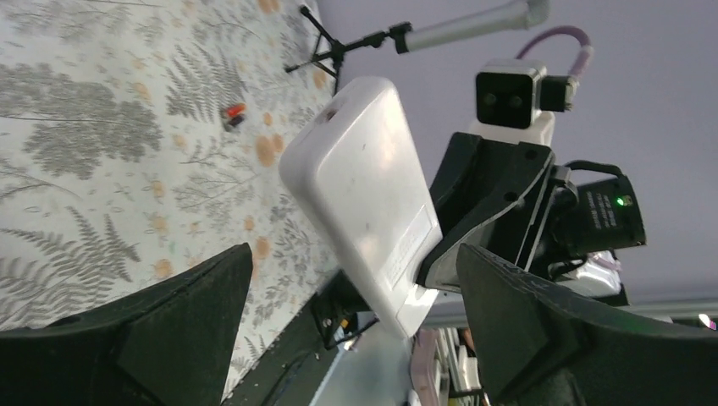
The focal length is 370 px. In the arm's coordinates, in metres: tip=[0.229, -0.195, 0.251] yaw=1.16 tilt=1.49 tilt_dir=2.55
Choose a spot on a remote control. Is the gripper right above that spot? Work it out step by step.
Remote control: pixel (364, 220)
Going straight down, the gripper lands at: (355, 252)
Offset right in the picture ~ -0.014 m (measured in the arm's xy plane; from this camera angle, the point appears right of the landing spot)
Offset up in the picture ~ 0.006 m
Picture right, in the arm's axes = (cos(yaw), sin(yaw)) = (cos(1.16), sin(1.16)) = (0.399, 0.917)
Picture up, in the arm's axes = (-sin(yaw), cos(yaw)) = (-0.917, 0.399)
Move = offset right * picture right + offset up * picture up = -0.014 * (0.399, 0.917) + 0.006 * (-0.917, 0.399) = (-0.011, -0.010) m
Target = tip + move = (0.229, -0.195) + (-0.011, -0.010) = (0.218, -0.205) m
Distance to move = sqrt((-0.011)**2 + (-0.010)**2) = 0.015 m
Lined up (within 0.02 m)? 0.015 < 0.02, so yes
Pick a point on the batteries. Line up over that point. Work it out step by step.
Batteries: pixel (232, 112)
Going straight down, the gripper lands at: (355, 252)
Offset right in the picture ~ 0.124 m (measured in the arm's xy plane; from this camera angle, the point appears left of the landing spot)
Offset up in the picture ~ 0.272 m
Picture right, in the arm's axes = (cos(yaw), sin(yaw)) = (cos(1.16), sin(1.16)) = (0.399, 0.917)
Picture up, in the arm's axes = (-sin(yaw), cos(yaw)) = (-0.917, 0.399)
Move = offset right * picture right + offset up * picture up = 0.124 * (0.399, 0.917) + 0.272 * (-0.917, 0.399) = (-0.200, 0.222) m
Target = tip + move = (0.229, -0.195) + (-0.200, 0.222) = (0.029, 0.027) m
Distance to move = sqrt((-0.200)**2 + 0.222**2) = 0.299 m
Lined up before moving (within 0.02 m)? 0.299 >= 0.02, so no
